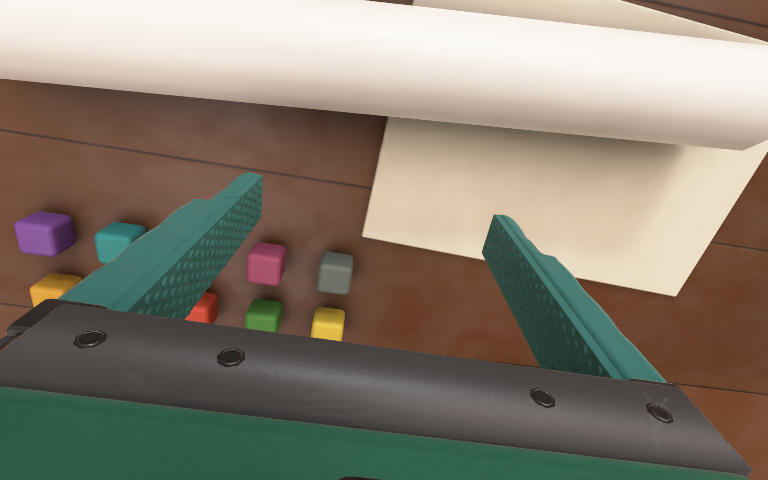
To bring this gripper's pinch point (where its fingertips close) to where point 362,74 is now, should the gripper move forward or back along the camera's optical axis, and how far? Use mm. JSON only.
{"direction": "back", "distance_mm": 19}

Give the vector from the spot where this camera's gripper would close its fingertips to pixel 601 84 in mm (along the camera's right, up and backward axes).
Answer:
(111, 64, 16)

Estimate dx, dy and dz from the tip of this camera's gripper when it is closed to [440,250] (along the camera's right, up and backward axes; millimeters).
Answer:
(46, -21, -84)

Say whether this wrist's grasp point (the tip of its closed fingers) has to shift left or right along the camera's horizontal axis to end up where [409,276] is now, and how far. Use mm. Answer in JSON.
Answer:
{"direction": "right", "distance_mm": 23}

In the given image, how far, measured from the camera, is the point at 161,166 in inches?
10.35

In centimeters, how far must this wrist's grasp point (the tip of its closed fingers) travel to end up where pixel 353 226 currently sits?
7.9

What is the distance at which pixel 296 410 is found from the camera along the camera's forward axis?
2.44 inches

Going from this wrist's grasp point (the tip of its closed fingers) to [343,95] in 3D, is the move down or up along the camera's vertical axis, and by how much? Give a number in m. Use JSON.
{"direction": "up", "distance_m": 0.060}

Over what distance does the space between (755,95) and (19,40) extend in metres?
0.357

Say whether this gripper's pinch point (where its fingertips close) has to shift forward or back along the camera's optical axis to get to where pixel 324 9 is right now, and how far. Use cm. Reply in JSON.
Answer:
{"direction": "back", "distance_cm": 2.3}

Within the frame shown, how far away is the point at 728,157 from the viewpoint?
10.52 inches

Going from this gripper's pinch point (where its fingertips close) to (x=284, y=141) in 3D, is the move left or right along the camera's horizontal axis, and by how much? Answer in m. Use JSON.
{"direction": "left", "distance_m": 0.062}

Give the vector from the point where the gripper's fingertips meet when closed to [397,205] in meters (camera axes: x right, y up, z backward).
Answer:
(0.013, 0.011, -0.068)

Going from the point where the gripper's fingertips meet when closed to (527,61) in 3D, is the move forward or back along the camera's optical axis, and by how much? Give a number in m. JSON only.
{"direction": "back", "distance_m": 0.020}

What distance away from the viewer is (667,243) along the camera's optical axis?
294 mm

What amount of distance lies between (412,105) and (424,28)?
0.035 meters

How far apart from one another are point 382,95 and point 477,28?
5.5 centimetres

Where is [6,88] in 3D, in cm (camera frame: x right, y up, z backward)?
(-23.3, 9.3, -24.0)

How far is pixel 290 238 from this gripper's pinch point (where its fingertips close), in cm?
10.4

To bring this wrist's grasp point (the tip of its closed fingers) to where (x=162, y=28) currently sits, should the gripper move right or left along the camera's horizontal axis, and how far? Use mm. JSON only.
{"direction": "left", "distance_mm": 99}
